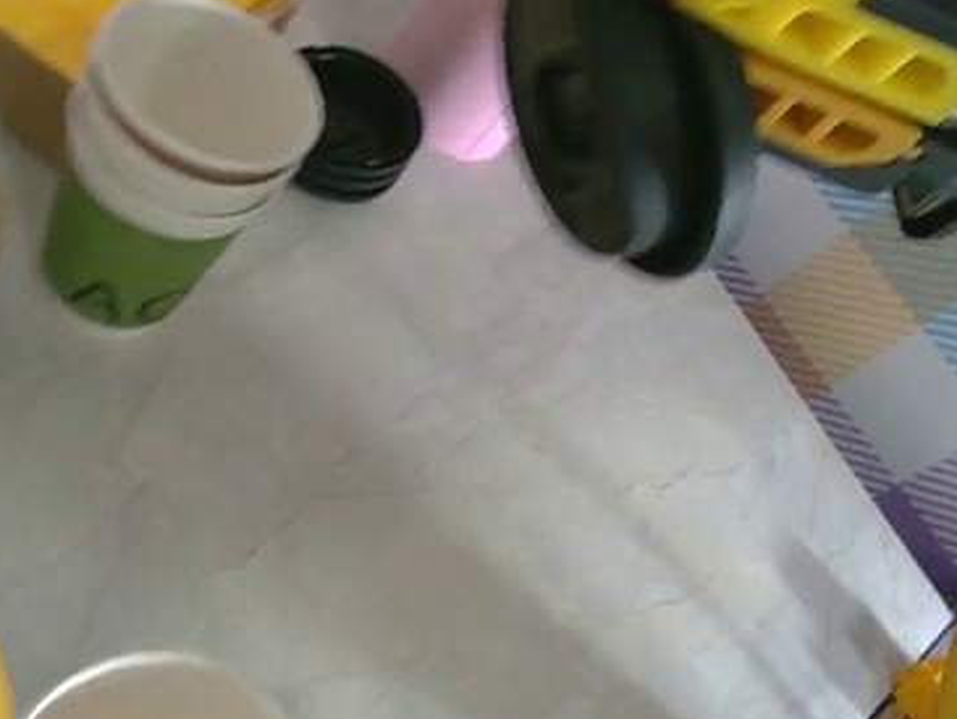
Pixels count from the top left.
Input: Would the gripper's fingertips be past the loose black lid at <620, 111> after a 0.2 meters push forward? Yes or no?
Output: yes
Input: Based on this photo, does the loose black lid at <620, 111> appear right of the end effector? Yes or no?
Output: yes
